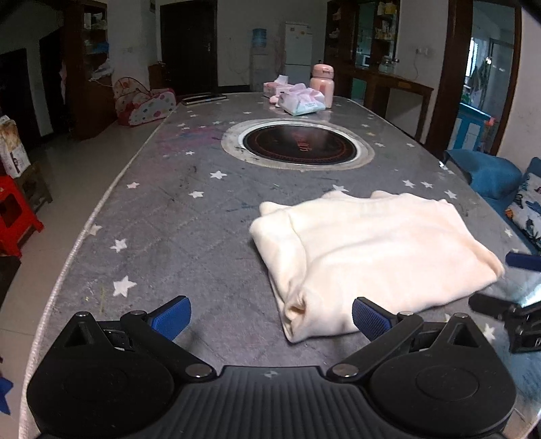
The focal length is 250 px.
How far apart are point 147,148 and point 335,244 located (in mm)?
452

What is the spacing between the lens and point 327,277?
0.193m

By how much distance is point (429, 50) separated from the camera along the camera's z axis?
5.311ft

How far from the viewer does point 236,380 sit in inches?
2.18

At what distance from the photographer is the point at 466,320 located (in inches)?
2.85

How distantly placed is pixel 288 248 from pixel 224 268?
0.215ft

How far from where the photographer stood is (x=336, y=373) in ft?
0.189

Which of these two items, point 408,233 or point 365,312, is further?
point 408,233

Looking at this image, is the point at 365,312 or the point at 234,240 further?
the point at 234,240

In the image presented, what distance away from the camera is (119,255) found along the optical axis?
0.798 ft

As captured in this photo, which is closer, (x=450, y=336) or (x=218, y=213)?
(x=450, y=336)

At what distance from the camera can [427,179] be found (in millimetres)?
404

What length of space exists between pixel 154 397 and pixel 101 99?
4.149 m

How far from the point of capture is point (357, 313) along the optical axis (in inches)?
5.02

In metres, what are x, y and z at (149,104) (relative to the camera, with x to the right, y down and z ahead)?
(-1.591, -1.731, 2.666)

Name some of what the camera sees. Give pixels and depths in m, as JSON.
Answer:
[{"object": "cream cloth", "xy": [369, 250], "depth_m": 0.224}, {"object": "starry table", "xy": [176, 216], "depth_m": 0.295}]

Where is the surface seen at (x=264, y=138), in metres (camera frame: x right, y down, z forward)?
(-0.016, -0.212, 0.508)

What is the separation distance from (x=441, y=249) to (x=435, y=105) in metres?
2.516
